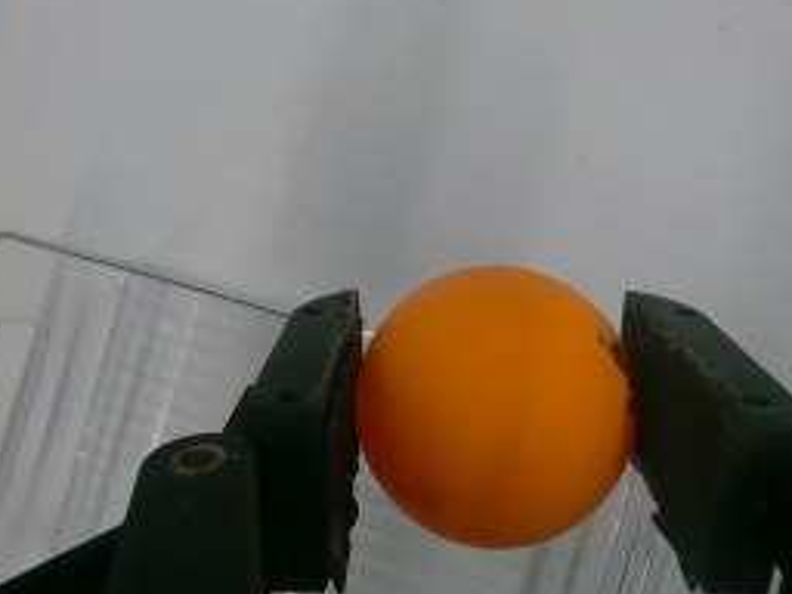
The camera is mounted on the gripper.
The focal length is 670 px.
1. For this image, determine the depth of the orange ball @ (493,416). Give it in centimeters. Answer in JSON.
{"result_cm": 7.5}
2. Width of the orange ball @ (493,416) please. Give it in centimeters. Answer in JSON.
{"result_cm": 3.3}
